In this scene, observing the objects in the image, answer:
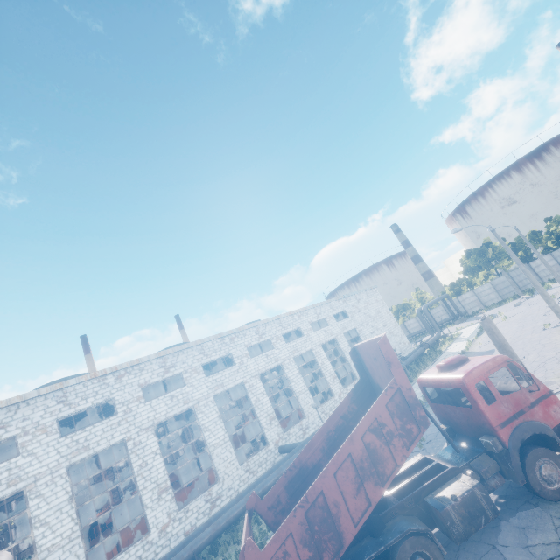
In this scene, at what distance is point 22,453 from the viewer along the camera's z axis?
14297mm

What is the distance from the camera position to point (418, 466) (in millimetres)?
9312

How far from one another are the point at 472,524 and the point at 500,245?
56.2m

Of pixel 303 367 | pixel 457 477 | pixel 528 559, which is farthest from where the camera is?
pixel 303 367

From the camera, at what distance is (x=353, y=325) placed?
35844 mm

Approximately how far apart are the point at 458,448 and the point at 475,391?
2.40 m

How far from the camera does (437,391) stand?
10.9m

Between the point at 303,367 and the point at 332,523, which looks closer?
the point at 332,523

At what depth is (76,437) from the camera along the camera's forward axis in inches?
620

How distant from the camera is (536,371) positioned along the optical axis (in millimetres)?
15719

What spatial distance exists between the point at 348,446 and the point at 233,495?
620 inches

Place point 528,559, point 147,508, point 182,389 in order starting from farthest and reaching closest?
point 182,389 → point 147,508 → point 528,559

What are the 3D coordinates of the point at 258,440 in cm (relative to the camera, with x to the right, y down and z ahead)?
(-256, 1917, 3344)

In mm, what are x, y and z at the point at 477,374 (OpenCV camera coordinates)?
(5946, 2834, 8438)

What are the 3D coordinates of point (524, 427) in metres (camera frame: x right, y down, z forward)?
(6.90, 4.16, 7.90)

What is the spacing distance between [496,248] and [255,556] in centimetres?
5629

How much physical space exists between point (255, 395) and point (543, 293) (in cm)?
2350

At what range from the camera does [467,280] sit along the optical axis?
54094 mm

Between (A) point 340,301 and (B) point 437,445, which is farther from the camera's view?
(A) point 340,301

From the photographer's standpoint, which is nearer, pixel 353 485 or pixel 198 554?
pixel 353 485

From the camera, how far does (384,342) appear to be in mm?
8461

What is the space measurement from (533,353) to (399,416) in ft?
56.7

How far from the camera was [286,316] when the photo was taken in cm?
2966
